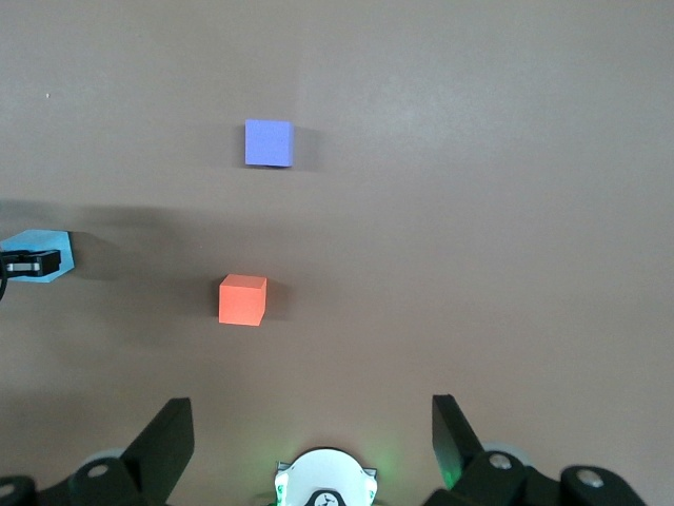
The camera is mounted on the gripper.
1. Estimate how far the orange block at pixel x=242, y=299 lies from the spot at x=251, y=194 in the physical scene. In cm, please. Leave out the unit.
16.3
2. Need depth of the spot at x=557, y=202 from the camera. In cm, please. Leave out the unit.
63.5
